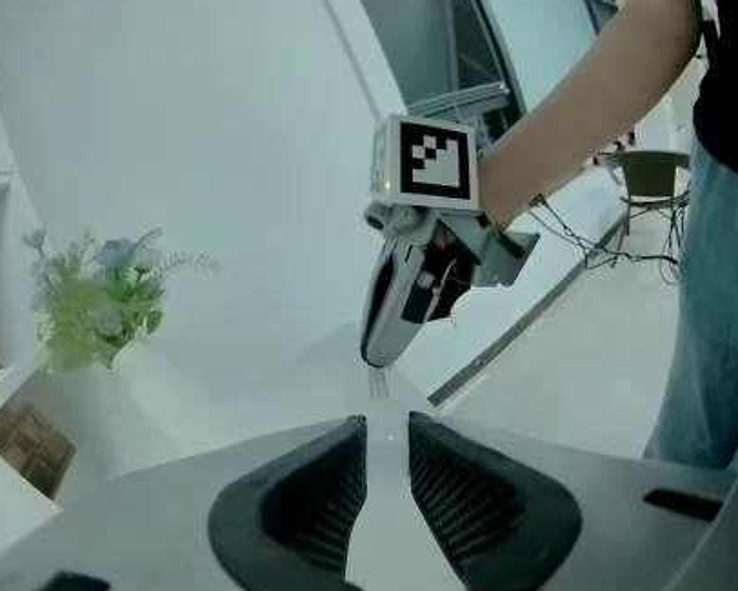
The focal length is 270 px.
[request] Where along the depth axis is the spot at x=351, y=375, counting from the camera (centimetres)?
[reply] 38.6 centimetres.
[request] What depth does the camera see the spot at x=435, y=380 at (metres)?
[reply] 1.081 metres.
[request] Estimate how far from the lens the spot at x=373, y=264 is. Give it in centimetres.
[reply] 83.8 centimetres.
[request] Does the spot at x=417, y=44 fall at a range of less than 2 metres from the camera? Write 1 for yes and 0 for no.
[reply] 1
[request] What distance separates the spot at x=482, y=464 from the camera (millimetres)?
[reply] 65 millimetres.
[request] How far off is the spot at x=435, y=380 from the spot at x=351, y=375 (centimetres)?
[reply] 79.1 centimetres.
